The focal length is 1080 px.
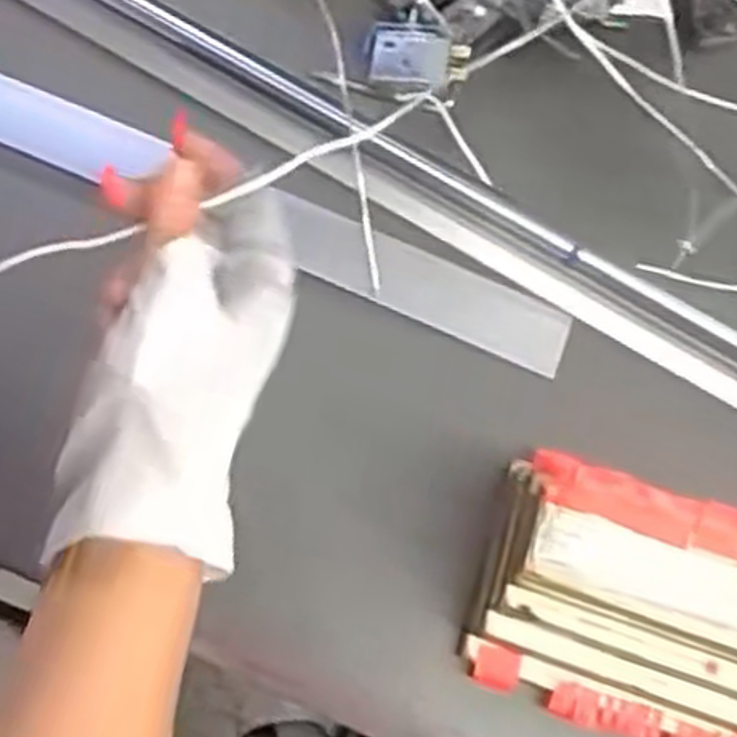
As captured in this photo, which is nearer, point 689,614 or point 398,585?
point 689,614

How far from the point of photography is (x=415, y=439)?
571 millimetres

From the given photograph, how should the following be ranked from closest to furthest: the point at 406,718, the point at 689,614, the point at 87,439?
the point at 87,439 < the point at 689,614 < the point at 406,718

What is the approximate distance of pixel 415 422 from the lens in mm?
574

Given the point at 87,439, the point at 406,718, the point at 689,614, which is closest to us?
the point at 87,439

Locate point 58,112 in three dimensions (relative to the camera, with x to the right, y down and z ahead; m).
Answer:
(-0.175, -0.144, 0.586)

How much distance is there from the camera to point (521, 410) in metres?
0.583

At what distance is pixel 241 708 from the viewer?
122.9cm

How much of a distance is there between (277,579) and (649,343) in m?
0.233

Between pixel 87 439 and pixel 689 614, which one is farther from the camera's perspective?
pixel 689 614

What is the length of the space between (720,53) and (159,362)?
442mm

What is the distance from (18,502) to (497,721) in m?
0.256

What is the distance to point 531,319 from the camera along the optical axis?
598mm

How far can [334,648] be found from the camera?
0.539 m

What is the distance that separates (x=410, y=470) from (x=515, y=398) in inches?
2.71

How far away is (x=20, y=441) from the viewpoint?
56.1 centimetres

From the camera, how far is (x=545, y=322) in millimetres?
598

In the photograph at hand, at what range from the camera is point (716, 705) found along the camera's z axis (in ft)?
1.694

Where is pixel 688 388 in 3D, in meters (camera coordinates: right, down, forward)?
(0.167, 0.008, 0.595)

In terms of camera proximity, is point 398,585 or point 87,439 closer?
point 87,439

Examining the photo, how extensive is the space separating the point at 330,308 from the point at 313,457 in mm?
81

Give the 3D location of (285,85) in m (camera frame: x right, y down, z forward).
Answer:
(-0.046, -0.157, 0.582)

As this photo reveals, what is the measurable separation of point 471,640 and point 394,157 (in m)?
0.247
